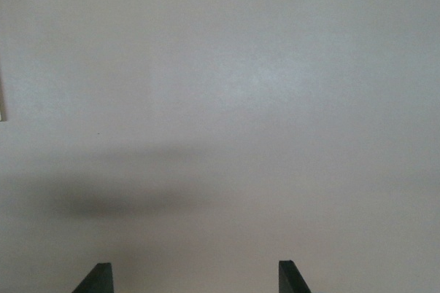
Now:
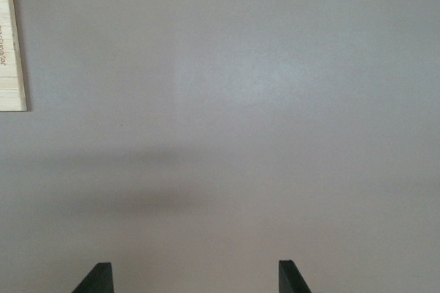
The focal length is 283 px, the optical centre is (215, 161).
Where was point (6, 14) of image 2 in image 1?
out of view
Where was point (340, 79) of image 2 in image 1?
[321, 83]
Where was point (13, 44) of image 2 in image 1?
out of view
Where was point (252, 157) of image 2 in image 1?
[233, 164]
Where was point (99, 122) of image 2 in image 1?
[76, 131]
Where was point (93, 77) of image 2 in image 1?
[68, 85]
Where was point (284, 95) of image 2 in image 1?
[263, 100]
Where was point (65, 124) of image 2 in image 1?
[41, 133]
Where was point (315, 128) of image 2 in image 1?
[296, 133]
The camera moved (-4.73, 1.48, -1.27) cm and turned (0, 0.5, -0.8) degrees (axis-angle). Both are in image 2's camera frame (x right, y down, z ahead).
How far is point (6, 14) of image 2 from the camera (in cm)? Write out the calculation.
Match in image 1: out of view, so can't triangulate
Depth by eye ≈ 51.4 cm
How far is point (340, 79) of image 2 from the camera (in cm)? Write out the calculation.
Match in image 1: (321, 83)
Lens distortion: small
With the camera's turn undone = (321, 83) rotated by (0, -0.5, 0.8) degrees = (319, 85)
Shift in x = 319 − 340 = -21 px
Pixels from centre = 319 − 215 = 104 px
Depth = (focal length × move right − pixels from centre × move ahead) ÷ shift = (283 × (-4.73) − 104 × (-1.27)) ÷ (-21) = (-1338.59 − (-132.08)) ÷ (-21) = -1206.51 ÷ (-21) = 57.5 cm
